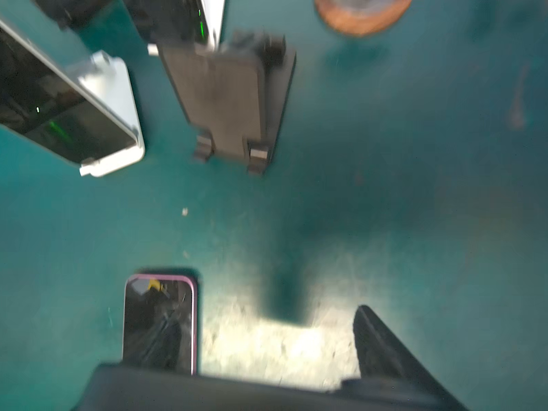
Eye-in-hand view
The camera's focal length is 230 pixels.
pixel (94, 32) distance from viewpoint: 0.249 m
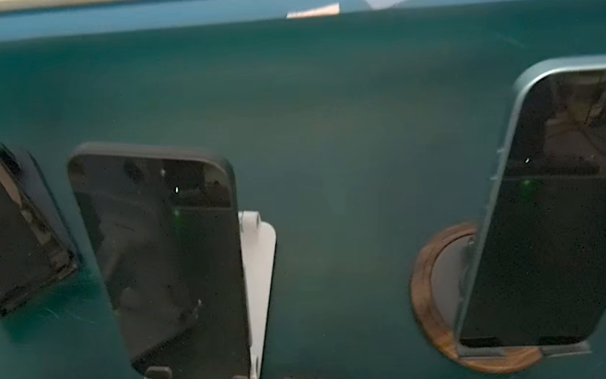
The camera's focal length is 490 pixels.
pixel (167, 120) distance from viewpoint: 0.406 m
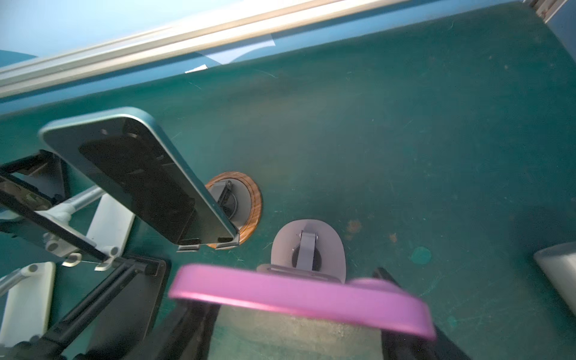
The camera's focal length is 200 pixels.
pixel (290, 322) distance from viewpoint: 0.208 m
